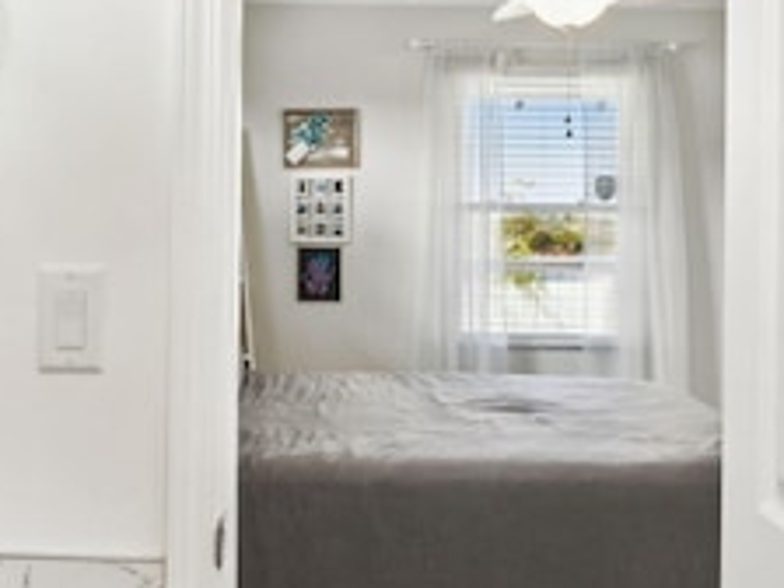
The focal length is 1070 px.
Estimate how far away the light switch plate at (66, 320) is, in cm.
129.4
